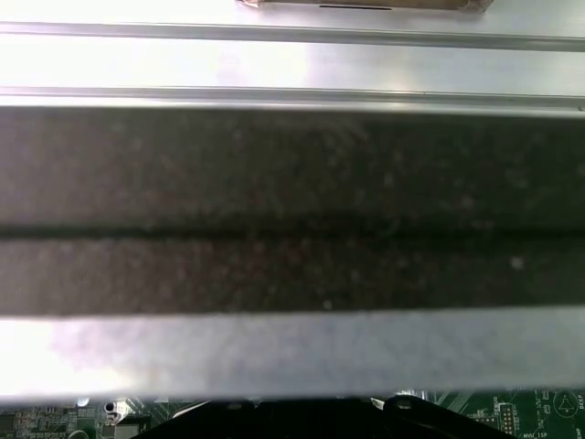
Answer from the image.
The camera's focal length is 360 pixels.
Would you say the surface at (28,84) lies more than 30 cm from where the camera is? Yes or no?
no
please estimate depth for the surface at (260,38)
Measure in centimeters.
21.4 cm
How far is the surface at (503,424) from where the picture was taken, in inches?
6.6 in
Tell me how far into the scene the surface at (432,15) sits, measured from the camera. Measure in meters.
0.222 m
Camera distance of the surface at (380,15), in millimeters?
220 mm
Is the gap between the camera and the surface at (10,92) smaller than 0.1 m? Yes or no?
no
